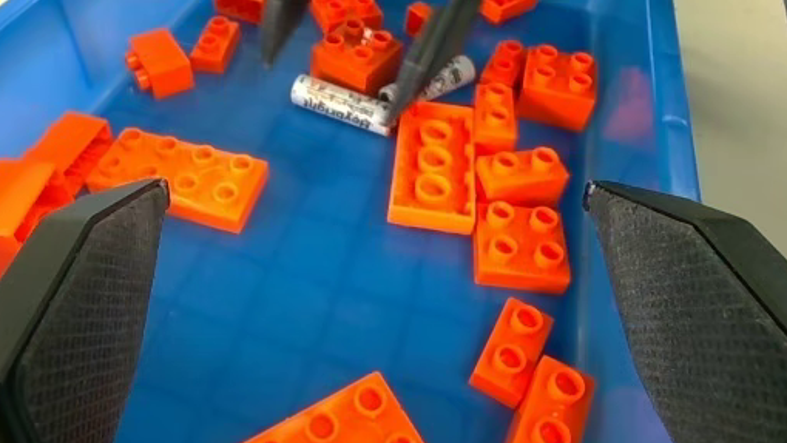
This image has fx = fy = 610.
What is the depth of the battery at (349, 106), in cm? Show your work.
True size ≈ 4.3 cm
Edges: (292, 87), (385, 119)
Apparent size = √((385 - 292)² + (119 - 87)²) = 98 px
Depth = focal length × true size / apparent size = 610 × 4.3 / 98 = 26.8 cm
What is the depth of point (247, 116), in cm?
25.7
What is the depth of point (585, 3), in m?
0.319
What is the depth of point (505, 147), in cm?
23.3
